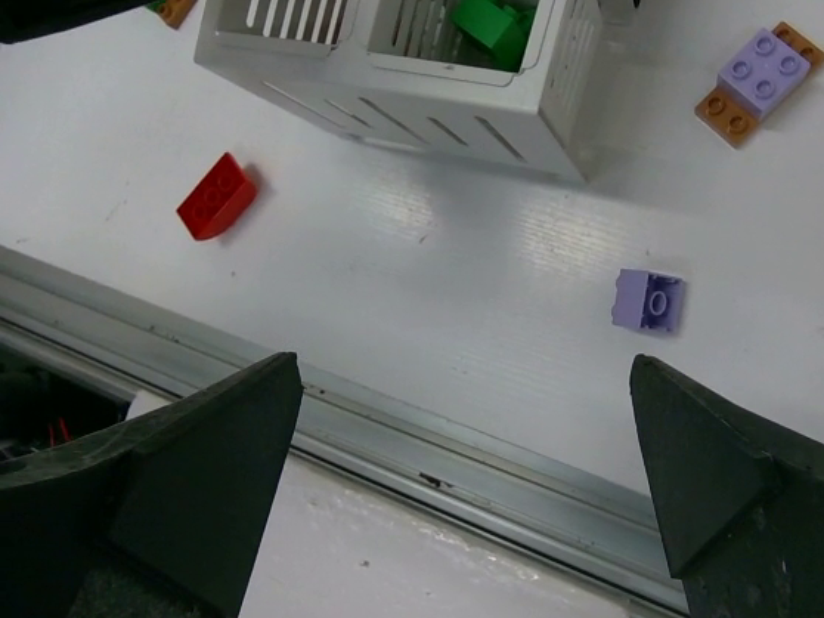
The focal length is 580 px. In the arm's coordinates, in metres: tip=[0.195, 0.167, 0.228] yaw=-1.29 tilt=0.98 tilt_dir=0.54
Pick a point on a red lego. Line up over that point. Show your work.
Red lego: at (225, 194)
Where the gripper would land: (606, 348)
Offset right in the picture ≈ -0.271 m
Offset up in the picture ≈ 0.110 m
Picture right, in the arm's axes = (cos(yaw), sin(yaw)) = (cos(-1.29), sin(-1.29)) = (0.277, -0.961)
Picture up, in the arm's axes = (-sin(yaw), cos(yaw)) = (0.961, 0.277)
Move = offset right × picture right + offset up × picture up = -0.271 × (0.277, -0.961) + 0.110 × (0.961, 0.277) = (0.031, 0.291) m
New position = tip + move = (0.195, 0.167) + (0.031, 0.291) = (0.226, 0.458) m
Length of the move = √(0.031² + 0.291²) = 0.293 m
Lined up before the move (within 0.02 m)? 0.293 ≥ 0.02, so no
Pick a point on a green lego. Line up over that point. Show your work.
Green lego: at (483, 18)
Where the gripper would land: (606, 348)
Offset right in the picture ≈ -0.048 m
Offset up in the picture ≈ 0.174 m
Picture right, in the arm's axes = (cos(yaw), sin(yaw)) = (cos(-1.29), sin(-1.29)) = (0.277, -0.961)
Picture up, in the arm's axes = (-sin(yaw), cos(yaw)) = (0.961, 0.277)
Move = offset right × picture right + offset up × picture up = -0.048 × (0.277, -0.961) + 0.174 × (0.961, 0.277) = (0.154, 0.094) m
New position = tip + move = (0.195, 0.167) + (0.154, 0.094) = (0.349, 0.261) m
Length of the move = √(0.154² + 0.094²) = 0.180 m
Lined up before the move (within 0.02 m)? 0.180 ≥ 0.02, so no
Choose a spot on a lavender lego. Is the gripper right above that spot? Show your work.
Lavender lego: at (765, 70)
Where the gripper would land: (606, 348)
Offset right in the picture ≈ 0.088 m
Offset up in the picture ≈ 0.144 m
Picture right, in the arm's axes = (cos(yaw), sin(yaw)) = (cos(-1.29), sin(-1.29)) = (0.277, -0.961)
Picture up, in the arm's axes = (-sin(yaw), cos(yaw)) = (0.961, 0.277)
Move = offset right × picture right + offset up × picture up = 0.088 × (0.277, -0.961) + 0.144 × (0.961, 0.277) = (0.163, -0.045) m
New position = tip + move = (0.195, 0.167) + (0.163, -0.045) = (0.358, 0.122) m
Length of the move = √(0.163² + (-0.045)²) = 0.169 m
Lined up (within 0.02 m)? 0.169 ≥ 0.02, so no
